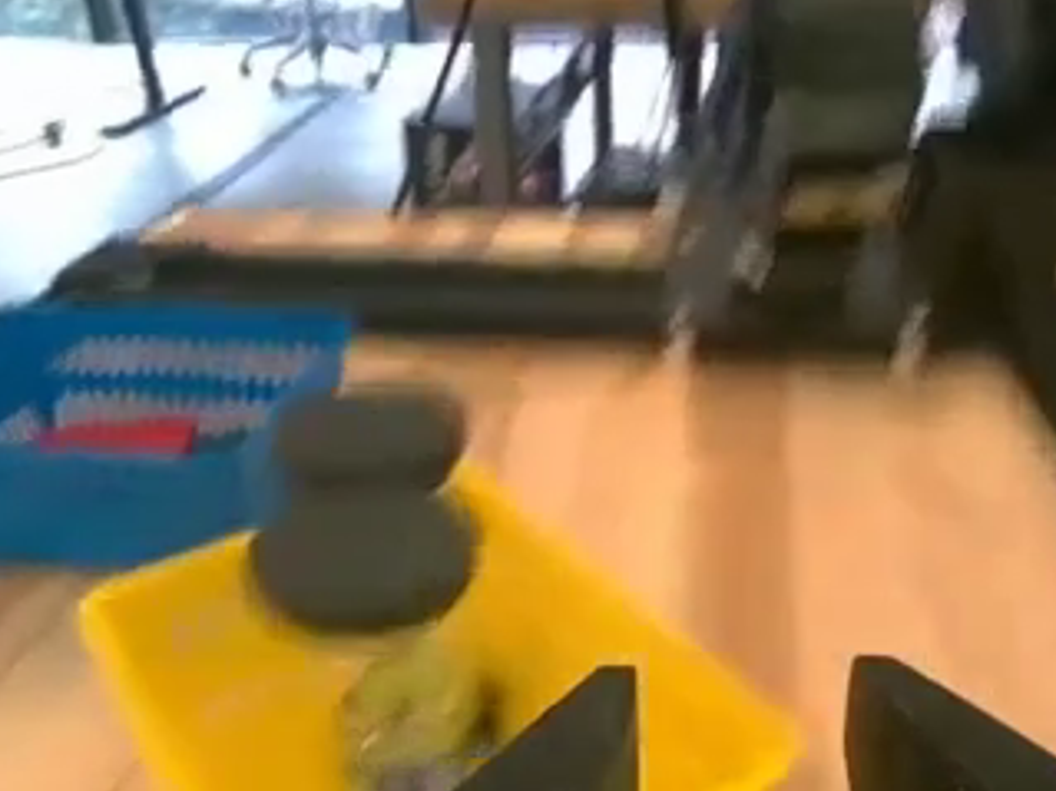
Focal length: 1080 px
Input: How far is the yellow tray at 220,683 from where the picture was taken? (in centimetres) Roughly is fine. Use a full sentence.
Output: The distance from the camera to the yellow tray at 220,683 is 29 centimetres.
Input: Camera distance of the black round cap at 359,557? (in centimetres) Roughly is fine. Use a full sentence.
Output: The estimated depth of the black round cap at 359,557 from the camera is 21 centimetres.
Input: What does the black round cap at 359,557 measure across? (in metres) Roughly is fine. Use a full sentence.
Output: The span of the black round cap at 359,557 from edge to edge is 0.04 metres.
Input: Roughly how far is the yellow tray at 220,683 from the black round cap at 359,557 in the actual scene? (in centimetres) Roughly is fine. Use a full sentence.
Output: The vector from the yellow tray at 220,683 to the black round cap at 359,557 has a length of 11 centimetres.
